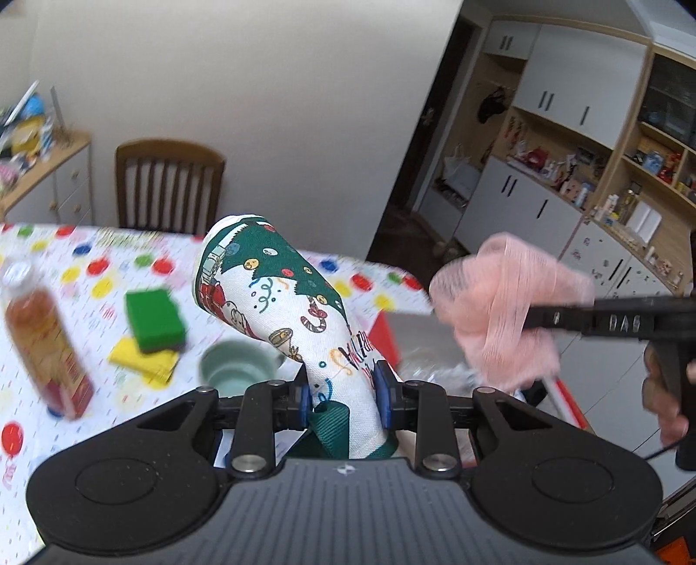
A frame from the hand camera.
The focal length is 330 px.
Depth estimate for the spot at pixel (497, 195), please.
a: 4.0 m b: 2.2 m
b
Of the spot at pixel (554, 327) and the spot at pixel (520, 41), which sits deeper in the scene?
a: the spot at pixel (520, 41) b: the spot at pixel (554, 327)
a
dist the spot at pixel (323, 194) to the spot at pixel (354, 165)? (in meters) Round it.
0.2 m
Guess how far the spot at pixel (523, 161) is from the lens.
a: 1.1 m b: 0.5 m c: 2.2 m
c
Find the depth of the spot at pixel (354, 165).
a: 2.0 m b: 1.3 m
b
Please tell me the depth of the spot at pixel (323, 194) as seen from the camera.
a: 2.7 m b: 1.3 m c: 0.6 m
b
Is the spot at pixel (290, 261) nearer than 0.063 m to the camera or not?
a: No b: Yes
a
